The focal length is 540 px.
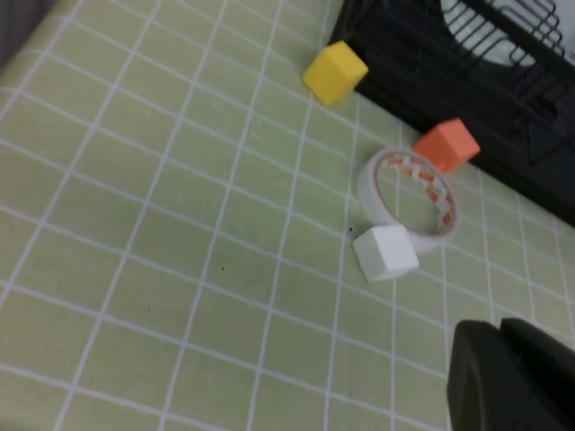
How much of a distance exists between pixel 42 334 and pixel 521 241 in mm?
436

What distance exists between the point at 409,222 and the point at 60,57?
0.299m

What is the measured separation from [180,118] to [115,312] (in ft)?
0.526

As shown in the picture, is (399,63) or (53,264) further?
(399,63)

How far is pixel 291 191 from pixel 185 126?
0.093 metres

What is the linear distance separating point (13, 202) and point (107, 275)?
0.217 feet

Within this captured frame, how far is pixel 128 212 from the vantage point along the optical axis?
1.121 feet

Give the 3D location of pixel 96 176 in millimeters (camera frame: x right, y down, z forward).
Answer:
(-119, -29, 344)

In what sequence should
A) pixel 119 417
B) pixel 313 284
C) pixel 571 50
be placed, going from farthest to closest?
1. pixel 571 50
2. pixel 313 284
3. pixel 119 417

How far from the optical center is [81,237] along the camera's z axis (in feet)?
1.046

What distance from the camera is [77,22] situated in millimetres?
403

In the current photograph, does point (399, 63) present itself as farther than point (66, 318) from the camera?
Yes

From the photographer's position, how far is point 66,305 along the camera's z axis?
29.6cm

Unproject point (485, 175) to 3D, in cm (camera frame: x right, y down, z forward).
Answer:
(20.6, -4.9, 55.9)

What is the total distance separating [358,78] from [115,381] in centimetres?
32.8

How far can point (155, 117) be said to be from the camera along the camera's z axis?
1.284ft

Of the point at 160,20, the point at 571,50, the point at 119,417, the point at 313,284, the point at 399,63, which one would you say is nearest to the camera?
the point at 119,417

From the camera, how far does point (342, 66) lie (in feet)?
1.525

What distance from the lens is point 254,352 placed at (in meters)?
0.335

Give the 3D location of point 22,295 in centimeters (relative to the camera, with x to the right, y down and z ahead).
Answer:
(-13.8, 3.8, 28.8)

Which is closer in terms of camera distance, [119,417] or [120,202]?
[119,417]

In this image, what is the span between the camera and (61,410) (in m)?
0.270

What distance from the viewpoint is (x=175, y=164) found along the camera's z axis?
37.8 cm
